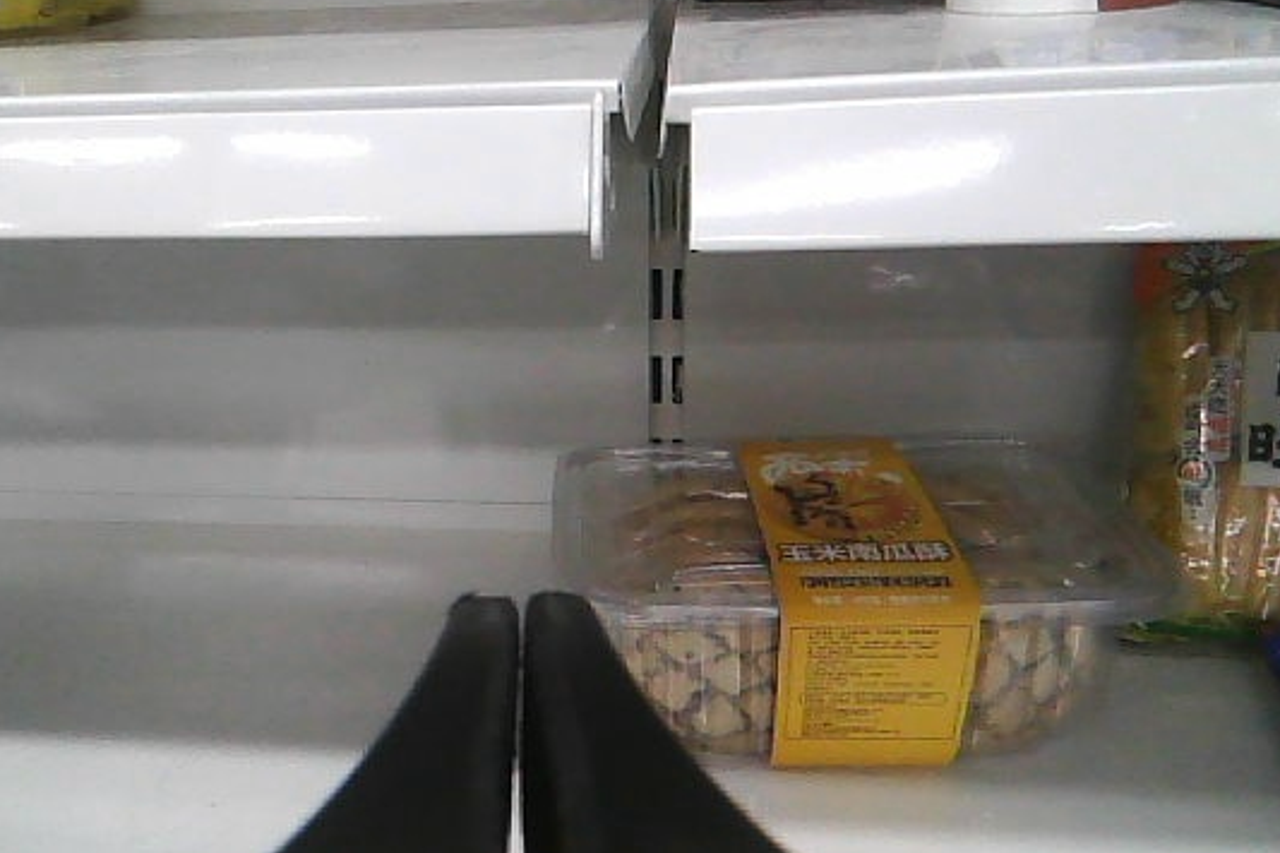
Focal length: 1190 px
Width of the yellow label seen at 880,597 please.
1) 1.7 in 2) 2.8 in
2
